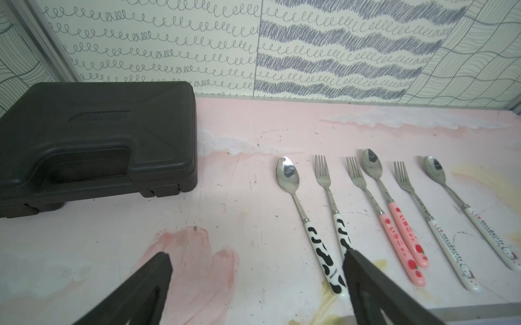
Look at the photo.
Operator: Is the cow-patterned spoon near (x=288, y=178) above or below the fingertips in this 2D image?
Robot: above
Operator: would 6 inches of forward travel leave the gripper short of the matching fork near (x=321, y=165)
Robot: yep
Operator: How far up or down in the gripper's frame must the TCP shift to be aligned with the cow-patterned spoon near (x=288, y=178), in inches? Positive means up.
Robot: -2.6
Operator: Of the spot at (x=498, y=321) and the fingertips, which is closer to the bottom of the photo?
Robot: the spot at (x=498, y=321)
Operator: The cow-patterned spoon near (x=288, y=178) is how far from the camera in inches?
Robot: 11.2
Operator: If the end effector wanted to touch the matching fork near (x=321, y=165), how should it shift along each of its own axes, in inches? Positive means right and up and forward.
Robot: (+4.4, -2.7, +8.8)
